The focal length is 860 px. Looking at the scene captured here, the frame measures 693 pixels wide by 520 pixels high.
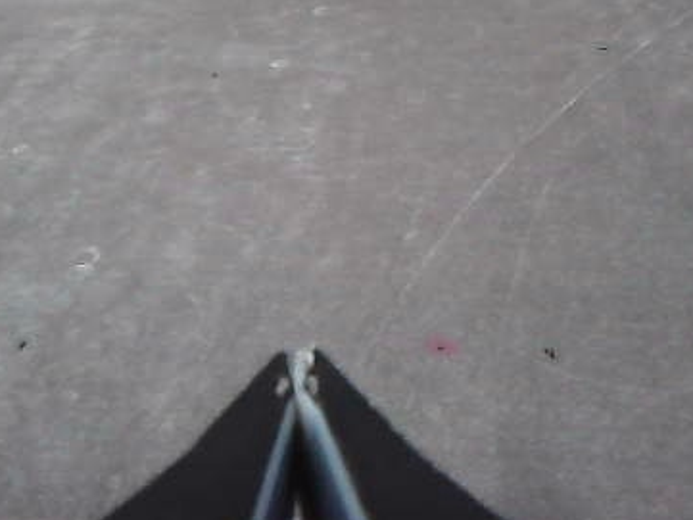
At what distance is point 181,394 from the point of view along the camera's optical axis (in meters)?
0.300

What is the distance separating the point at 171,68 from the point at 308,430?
1.461 ft

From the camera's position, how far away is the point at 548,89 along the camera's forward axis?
1.485 ft

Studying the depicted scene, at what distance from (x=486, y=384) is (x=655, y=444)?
0.174 ft

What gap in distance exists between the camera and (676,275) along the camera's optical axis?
1.071ft

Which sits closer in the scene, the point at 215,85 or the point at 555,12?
the point at 215,85

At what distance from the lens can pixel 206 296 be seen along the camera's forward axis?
341mm

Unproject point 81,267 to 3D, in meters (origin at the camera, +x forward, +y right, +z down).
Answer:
(0.364, -0.113, 0.003)

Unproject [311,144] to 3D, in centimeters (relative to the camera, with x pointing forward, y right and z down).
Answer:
(43.0, -1.7, -5.8)

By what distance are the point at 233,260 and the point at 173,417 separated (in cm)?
8.6

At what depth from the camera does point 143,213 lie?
0.393 m

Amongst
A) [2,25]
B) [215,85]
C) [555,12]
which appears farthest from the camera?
[2,25]

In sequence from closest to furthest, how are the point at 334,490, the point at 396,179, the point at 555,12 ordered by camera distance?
the point at 334,490 < the point at 396,179 < the point at 555,12

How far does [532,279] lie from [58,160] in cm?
25.2

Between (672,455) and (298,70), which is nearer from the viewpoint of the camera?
(672,455)

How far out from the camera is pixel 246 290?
342mm

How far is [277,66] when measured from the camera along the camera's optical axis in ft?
1.669

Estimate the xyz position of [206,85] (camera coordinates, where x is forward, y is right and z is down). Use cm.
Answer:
(49.8, -8.2, -10.2)

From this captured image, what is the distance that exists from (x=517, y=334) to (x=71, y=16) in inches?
17.59

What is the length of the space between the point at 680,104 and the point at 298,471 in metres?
0.366

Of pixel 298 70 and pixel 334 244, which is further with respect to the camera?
pixel 298 70

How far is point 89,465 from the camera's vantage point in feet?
0.914

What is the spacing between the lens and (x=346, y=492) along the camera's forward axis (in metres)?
0.089
